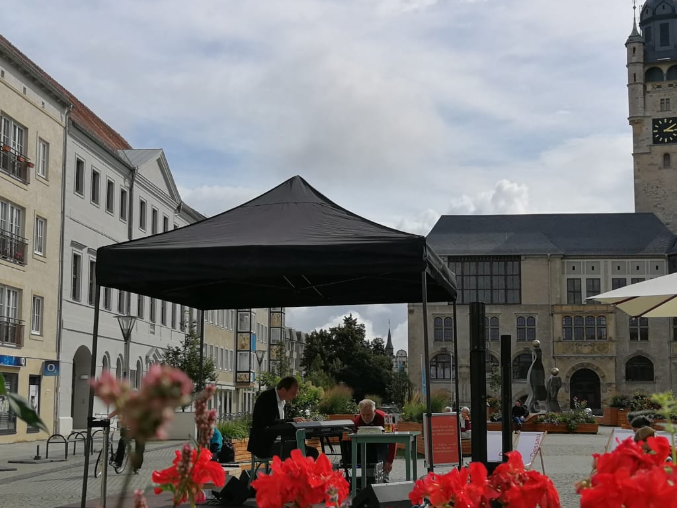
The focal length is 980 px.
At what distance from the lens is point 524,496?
206 cm

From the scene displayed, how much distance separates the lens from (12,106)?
30768mm

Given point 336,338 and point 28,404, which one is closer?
point 28,404

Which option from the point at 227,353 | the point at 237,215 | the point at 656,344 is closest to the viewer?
the point at 237,215

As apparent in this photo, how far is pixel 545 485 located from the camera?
2078 millimetres

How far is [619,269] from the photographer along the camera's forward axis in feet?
234

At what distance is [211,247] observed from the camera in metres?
7.78

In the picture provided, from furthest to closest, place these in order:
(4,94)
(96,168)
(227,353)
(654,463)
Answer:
(227,353), (96,168), (4,94), (654,463)

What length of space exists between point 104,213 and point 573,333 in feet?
137

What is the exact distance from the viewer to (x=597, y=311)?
68.9 meters

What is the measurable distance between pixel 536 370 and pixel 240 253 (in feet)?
78.9

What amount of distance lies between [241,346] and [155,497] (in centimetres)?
3255

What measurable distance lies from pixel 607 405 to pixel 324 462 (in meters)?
53.7

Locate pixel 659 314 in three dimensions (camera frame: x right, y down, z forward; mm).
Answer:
(3587, 675, 10790)

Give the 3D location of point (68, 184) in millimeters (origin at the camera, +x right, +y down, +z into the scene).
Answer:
(-9257, -2361, 34423)

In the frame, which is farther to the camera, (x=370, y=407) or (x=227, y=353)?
(x=227, y=353)

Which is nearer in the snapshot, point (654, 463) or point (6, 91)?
point (654, 463)

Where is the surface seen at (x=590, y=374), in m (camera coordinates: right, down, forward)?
(18.34, 8.74, 70.50)

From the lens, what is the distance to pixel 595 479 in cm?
139

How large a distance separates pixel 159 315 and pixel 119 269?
36.1 meters

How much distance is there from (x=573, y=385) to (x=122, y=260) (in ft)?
217

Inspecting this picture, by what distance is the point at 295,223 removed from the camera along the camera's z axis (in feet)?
27.0

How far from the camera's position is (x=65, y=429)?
33313 millimetres
